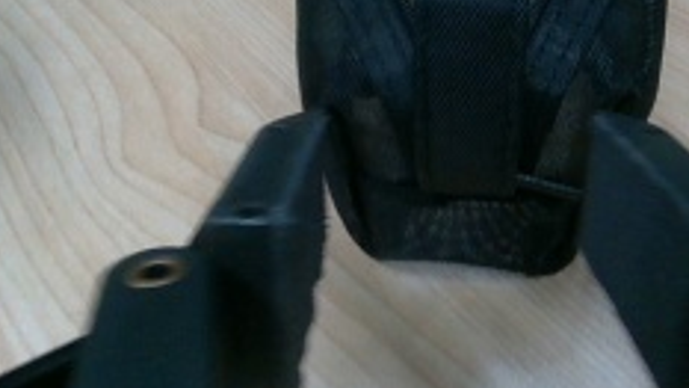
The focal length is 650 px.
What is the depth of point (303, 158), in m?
0.09
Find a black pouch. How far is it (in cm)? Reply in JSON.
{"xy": [486, 66], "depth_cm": 9.8}
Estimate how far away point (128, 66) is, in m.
0.22
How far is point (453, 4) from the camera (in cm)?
9.3
